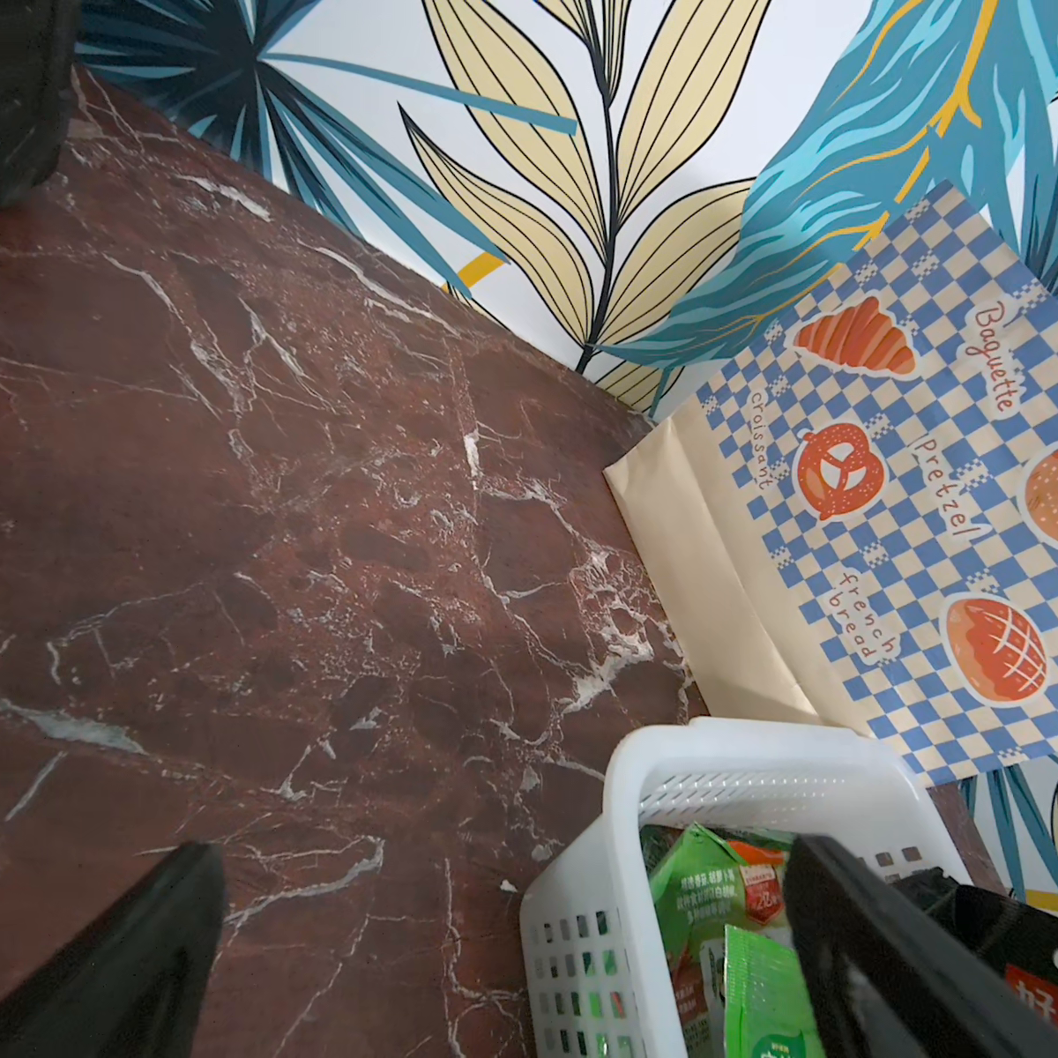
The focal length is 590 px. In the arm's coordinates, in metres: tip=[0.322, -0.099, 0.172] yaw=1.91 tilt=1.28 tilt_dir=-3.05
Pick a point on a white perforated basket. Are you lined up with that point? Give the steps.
White perforated basket: at (737, 773)
Going straight down, the gripper lands at: (194, 975)
Error right in the image ≈ 0.173 m
Error up in the image ≈ 0.069 m
Image right, in the arm's axes = (cos(yaw), sin(yaw)) = (cos(1.91), sin(1.91)) = (-0.333, 0.943)
Image up, in the arm's axes = (-sin(yaw), cos(yaw)) = (-0.943, -0.333)
Move = error right × image right + error up × image up = 0.173 × (-0.333, 0.943) + 0.069 × (-0.943, -0.333) = (-0.123, 0.140) m
Target = tip + move = (0.322, -0.099) + (-0.123, 0.140) = (0.199, 0.041) m
Distance to move = √((-0.123)² + 0.140²) = 0.186 m
Lined up (within 0.02 m)? 0.186 ≥ 0.02, so no
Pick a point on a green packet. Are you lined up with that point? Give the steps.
Green packet: at (766, 1016)
Going straight down, the gripper lands at: (194, 975)
Error right in the image ≈ 0.158 m
Error up in the image ≈ -0.009 m
Image right, in the arm's axes = (cos(yaw), sin(yaw)) = (cos(1.91), sin(1.91)) = (-0.333, 0.943)
Image up, in the arm's axes = (-sin(yaw), cos(yaw)) = (-0.943, -0.333)
Move = error right × image right + error up × image up = 0.158 × (-0.333, 0.943) + (-0.009) × (-0.943, -0.333) = (-0.044, 0.152) m
Target = tip + move = (0.322, -0.099) + (-0.044, 0.152) = (0.278, 0.053) m
Distance to move = √((-0.044)² + 0.152²) = 0.158 m
Lined up (within 0.02 m)? 0.158 ≥ 0.02, so no
